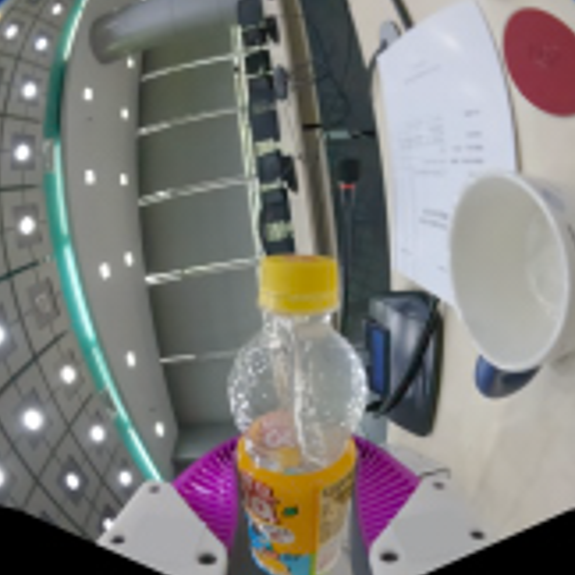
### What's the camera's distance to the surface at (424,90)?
I'd estimate 24.8 centimetres.

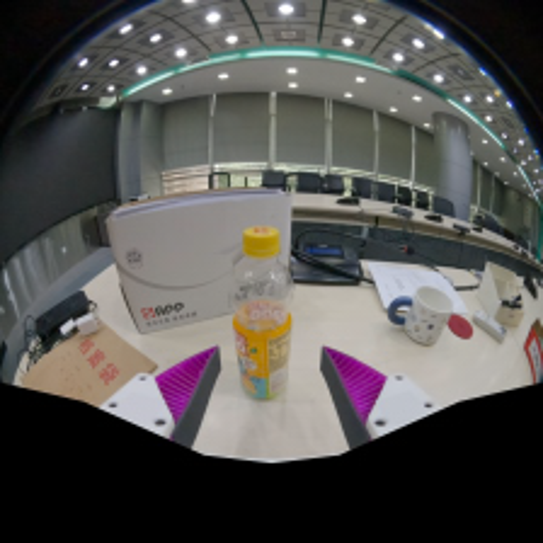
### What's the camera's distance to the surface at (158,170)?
I'd estimate 402.8 centimetres.

